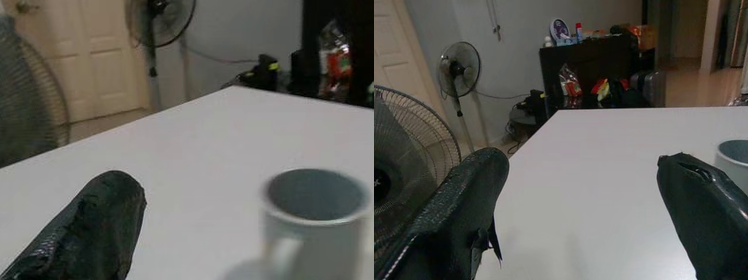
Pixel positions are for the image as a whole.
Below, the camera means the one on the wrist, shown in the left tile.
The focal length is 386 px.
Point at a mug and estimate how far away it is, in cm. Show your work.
Pixel: (310, 232)
Edge pixels: (264, 238), (363, 238)
Size in the image = 363 - 264 = 99 px
Physical size ≈ 7.2 cm
Depth = focal length · physical size / size in the image = 386 · 7.2 / 99 = 28.1 cm
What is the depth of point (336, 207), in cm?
31.3
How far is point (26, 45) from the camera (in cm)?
72.1
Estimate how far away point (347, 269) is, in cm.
28.6
